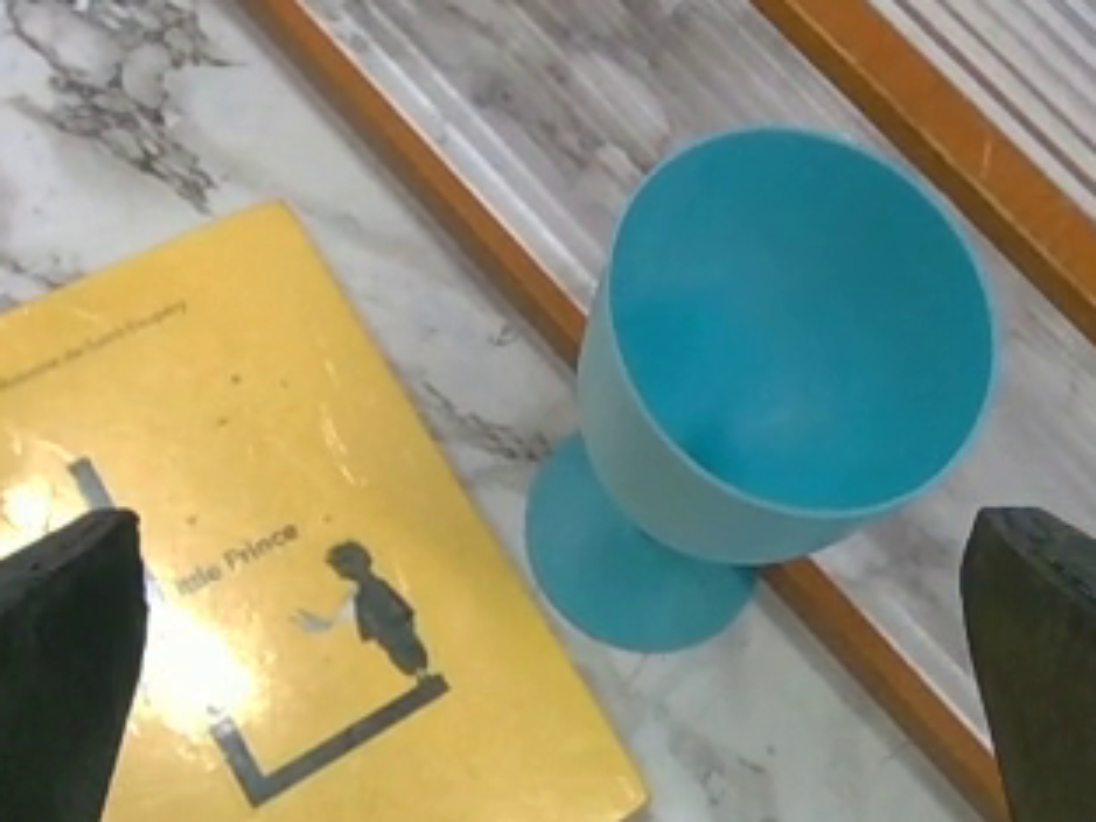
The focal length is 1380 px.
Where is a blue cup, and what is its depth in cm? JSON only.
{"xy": [789, 348], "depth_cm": 33.5}
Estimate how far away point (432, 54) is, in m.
0.481
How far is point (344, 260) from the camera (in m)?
0.443
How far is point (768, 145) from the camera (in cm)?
29.1
